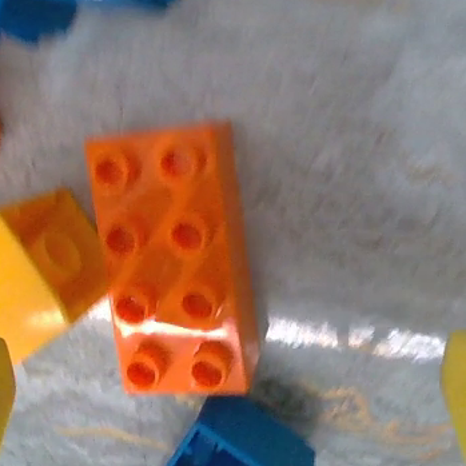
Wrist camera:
Suppose the eight-stud orange-red brick at x=176, y=255 is rotated so it points at the yellow cube at x=0, y=275. Does it then point right or left in the camera's view? -> left
If the picture stays fixed, which way must the frame move to put the yellow cube at x=0, y=275 in the centre, left or right? -> left
